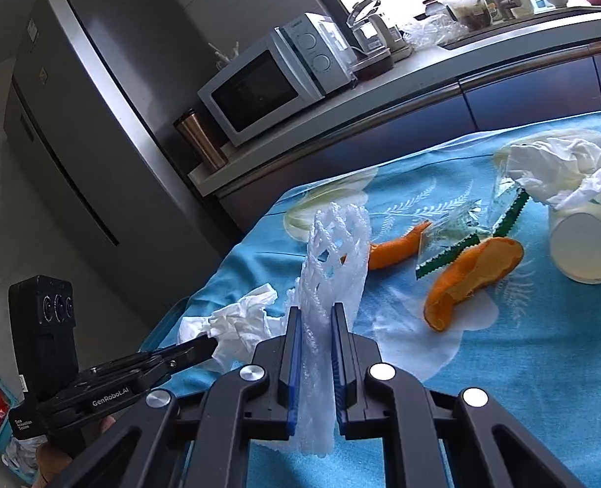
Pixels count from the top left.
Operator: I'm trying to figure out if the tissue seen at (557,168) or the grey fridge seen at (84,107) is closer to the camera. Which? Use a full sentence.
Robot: In the depth comparison of the tissue seen at (557,168) and the grey fridge seen at (84,107), the closer one is the tissue.
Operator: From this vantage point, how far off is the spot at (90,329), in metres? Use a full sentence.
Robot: The spot at (90,329) has a depth from the camera of 1.264 m.
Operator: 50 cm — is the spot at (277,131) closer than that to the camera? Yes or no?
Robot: No
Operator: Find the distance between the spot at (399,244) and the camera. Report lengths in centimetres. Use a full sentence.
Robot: From the viewpoint of this photo, the spot at (399,244) is 24.5 cm away.
